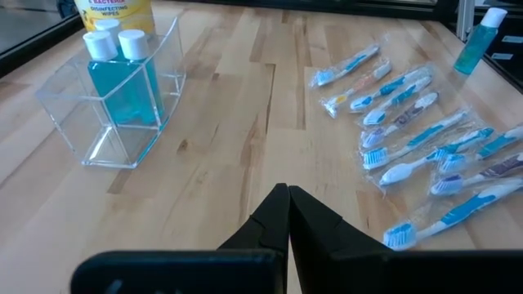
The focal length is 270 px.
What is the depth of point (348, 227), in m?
0.07
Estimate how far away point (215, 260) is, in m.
0.04
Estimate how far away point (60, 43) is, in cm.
43.4
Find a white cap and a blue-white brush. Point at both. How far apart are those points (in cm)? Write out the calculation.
White cap: at (100, 45), depth ~ 23.8 cm
Blue-white brush: at (402, 236), depth ~ 19.6 cm
Gap in the image plane ~ 29.8 cm
Depth gap = 23.8 - 19.6 = 4.2 cm
Total distance = sqrt(gap in the image plane**2 + depth gap**2) = sqrt(29.8**2 + 4.2**2) = 30.1 cm
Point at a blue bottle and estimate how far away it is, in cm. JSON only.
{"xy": [482, 37], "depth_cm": 39.5}
